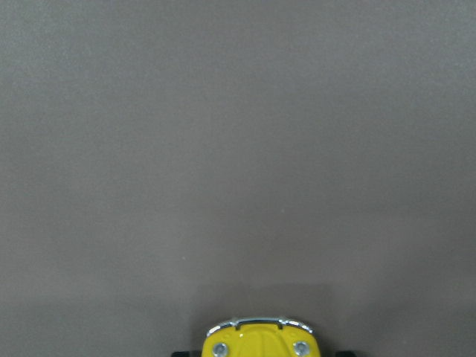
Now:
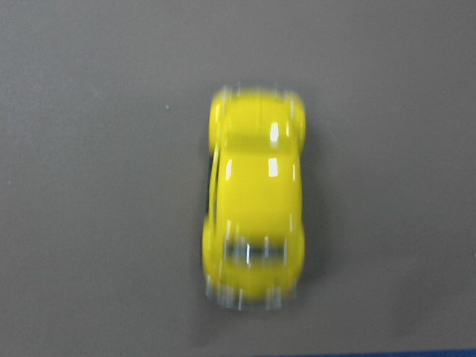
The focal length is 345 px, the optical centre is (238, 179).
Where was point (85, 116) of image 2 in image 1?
out of view
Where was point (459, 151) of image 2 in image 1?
out of view
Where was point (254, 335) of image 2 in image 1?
out of view
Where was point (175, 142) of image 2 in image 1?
out of view
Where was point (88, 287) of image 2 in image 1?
out of view
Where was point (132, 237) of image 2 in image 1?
out of view
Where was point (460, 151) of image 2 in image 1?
out of view
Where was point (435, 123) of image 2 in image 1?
out of view
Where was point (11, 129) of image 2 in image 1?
out of view
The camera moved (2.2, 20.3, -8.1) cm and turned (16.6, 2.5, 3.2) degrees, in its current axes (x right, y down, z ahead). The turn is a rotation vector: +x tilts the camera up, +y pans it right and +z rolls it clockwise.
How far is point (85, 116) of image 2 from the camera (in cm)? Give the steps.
In image 1: out of view, so can't triangulate
Depth ≈ 19.1 cm
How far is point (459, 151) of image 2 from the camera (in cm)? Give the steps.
In image 1: out of view, so can't triangulate
Depth ≈ 20.0 cm
